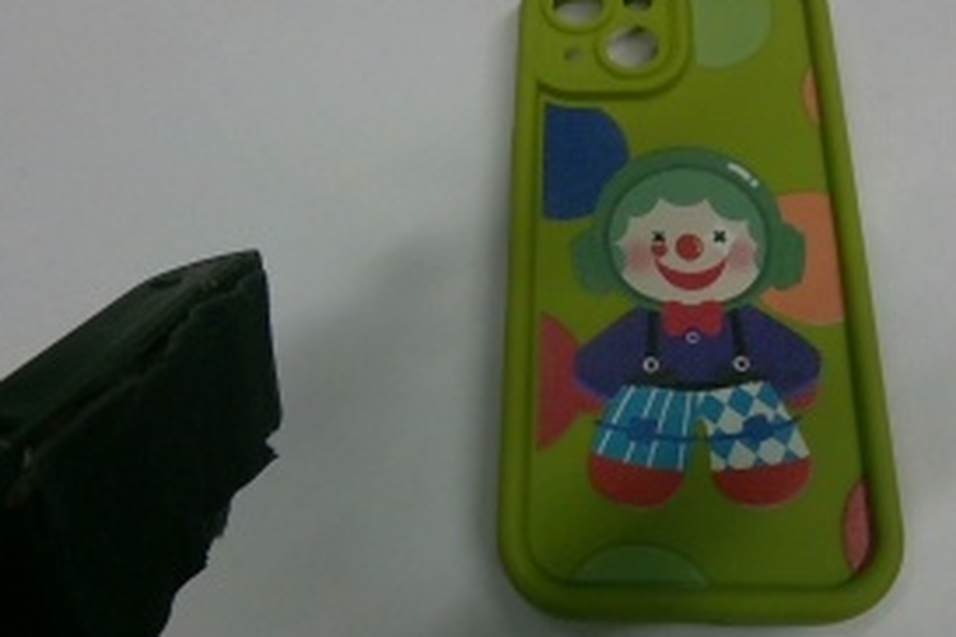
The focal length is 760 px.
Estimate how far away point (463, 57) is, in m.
0.197
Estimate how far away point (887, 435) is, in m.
0.145
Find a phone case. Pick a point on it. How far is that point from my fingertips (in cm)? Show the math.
Where the fingertips would meet: pixel (642, 307), depth ~ 11.4 cm
Phone case: pixel (698, 481), depth ~ 14.4 cm
Ahead = object depth - fingertip depth = 14.4 - 11.4 = 3.0 cm
Right of the fingertips ~ 1.3 cm
Down from the fingertips ~ 3.5 cm
Straight-line distance = sqrt(ahead**2 + right**2 + down**2) = sqrt(3.0**2 + 1.3**2 + 3.5**2) = 4.8 cm
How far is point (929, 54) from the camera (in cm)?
19.1
